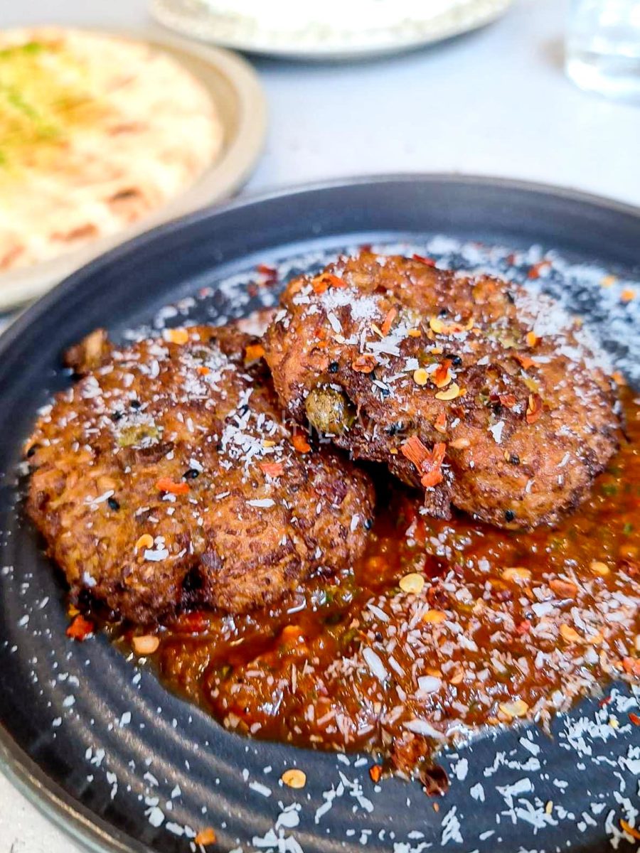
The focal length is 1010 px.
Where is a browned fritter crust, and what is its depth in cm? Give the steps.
Location: (462, 392)
Edge pixels: (281, 303), (609, 456)
Apparent size = √((609 − 281)² + (456 − 303)²) = 362 px
Real size ≈ 8.6 cm
Depth = focal length × real size / apparent size = 1010 × 8.6 / 362 = 24.0 cm
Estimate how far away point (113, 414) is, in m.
0.249
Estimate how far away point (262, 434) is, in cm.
24.3
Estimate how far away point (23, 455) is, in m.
0.253
